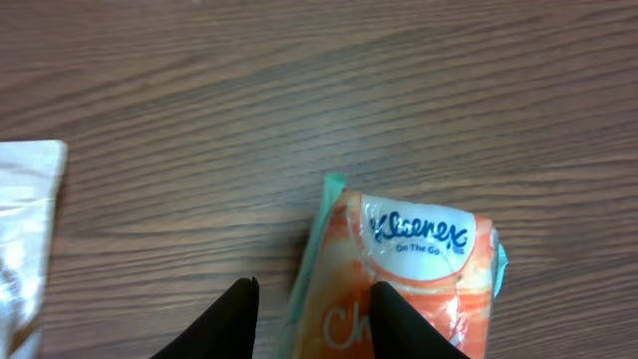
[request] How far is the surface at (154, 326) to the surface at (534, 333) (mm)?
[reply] 256 mm
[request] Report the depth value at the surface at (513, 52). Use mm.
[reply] 248 mm
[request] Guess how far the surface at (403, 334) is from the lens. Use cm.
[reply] 6.4 cm
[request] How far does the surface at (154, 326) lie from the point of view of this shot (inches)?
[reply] 8.3 in
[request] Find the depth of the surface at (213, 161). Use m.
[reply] 0.228 m
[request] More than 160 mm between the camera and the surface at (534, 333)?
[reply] Yes
